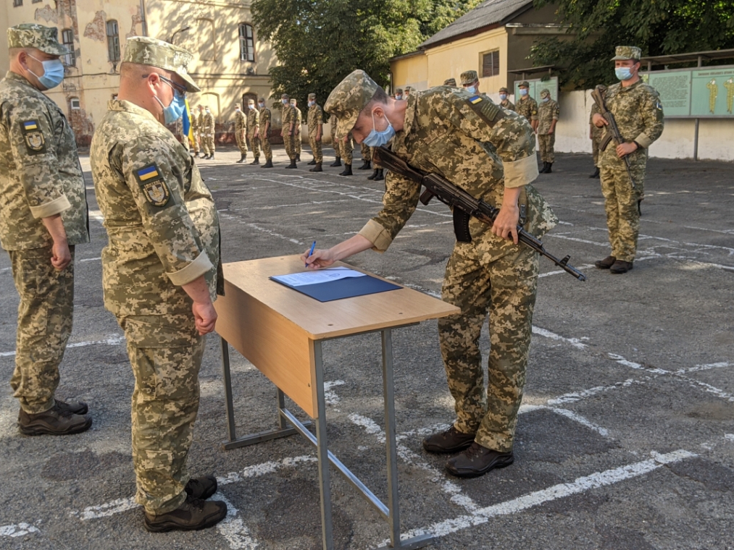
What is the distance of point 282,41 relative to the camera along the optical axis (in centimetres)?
3704

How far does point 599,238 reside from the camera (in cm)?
959

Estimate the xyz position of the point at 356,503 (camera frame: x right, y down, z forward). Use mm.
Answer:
(-46, 1048, 3470)

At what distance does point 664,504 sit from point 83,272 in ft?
23.4

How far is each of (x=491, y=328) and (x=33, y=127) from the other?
2658 millimetres

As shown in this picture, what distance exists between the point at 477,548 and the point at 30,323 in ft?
9.09

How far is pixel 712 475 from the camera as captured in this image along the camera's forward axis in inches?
138

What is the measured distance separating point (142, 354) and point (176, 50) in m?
1.26

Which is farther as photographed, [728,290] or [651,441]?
[728,290]

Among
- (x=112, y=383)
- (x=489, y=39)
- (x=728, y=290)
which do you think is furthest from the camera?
(x=489, y=39)

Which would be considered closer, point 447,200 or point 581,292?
point 447,200

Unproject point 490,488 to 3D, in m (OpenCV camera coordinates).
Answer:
(0.58, 1.00, 3.50)

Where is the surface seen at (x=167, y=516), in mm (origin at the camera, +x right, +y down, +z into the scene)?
(-844, 1026, 3251)

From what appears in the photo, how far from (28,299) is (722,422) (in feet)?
12.8

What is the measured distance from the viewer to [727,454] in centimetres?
371

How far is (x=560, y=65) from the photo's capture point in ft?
78.5

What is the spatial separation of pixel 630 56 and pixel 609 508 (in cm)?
553

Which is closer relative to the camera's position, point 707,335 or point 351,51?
point 707,335

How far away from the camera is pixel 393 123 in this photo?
345 cm

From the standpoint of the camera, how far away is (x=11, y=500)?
3608 millimetres

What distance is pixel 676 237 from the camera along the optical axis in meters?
9.39

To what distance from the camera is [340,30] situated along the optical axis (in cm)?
3500

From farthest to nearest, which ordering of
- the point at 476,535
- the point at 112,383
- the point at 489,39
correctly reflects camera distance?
1. the point at 489,39
2. the point at 112,383
3. the point at 476,535
